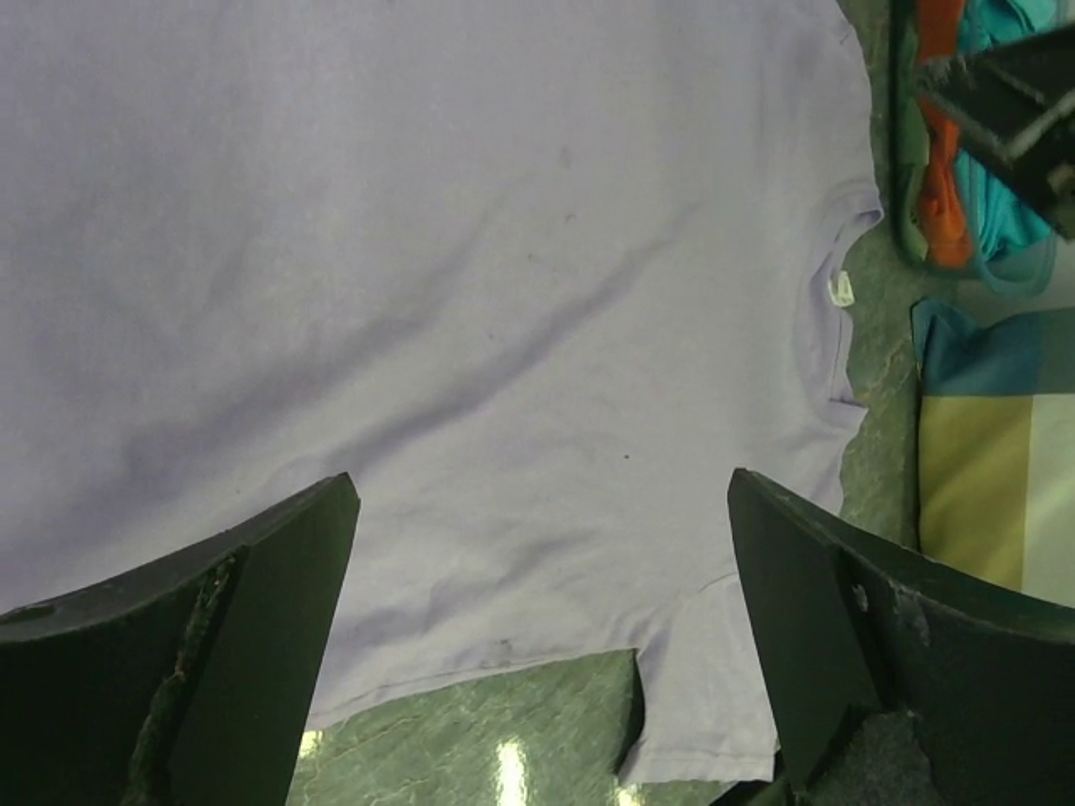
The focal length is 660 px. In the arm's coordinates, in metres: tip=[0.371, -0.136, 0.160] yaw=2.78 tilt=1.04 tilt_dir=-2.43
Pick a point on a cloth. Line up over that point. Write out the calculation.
Cloth: pixel (494, 259)
Spot straight below the gripper: (308, 447)
Gap right in the image ≈ 0.089 m
Gap up in the image ≈ 0.086 m
Image right, in the arm's axes = (cos(yaw), sin(yaw)) = (cos(2.78), sin(2.78)) = (-0.935, 0.354)
Image up, in the arm's axes = (-sin(yaw), cos(yaw)) = (-0.354, -0.935)
Move = gap right × image right + gap up × image up = 0.089 × (-0.935, 0.354) + 0.086 × (-0.354, -0.935) = (-0.114, -0.049) m
New position = tip + move = (0.371, -0.136) + (-0.114, -0.049) = (0.257, -0.185) m
Length of the move = √((-0.114)² + (-0.049)²) = 0.124 m
Lined up to begin with (within 0.02 m)? 0.124 ≥ 0.02, so no
